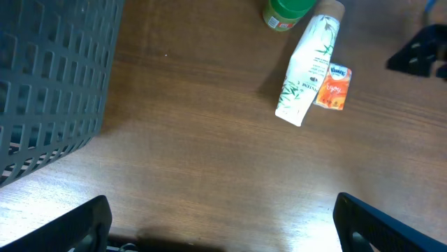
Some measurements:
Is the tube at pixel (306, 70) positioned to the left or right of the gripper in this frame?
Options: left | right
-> right
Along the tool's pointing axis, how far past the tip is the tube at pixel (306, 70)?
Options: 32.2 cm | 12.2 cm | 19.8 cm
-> 32.2 cm
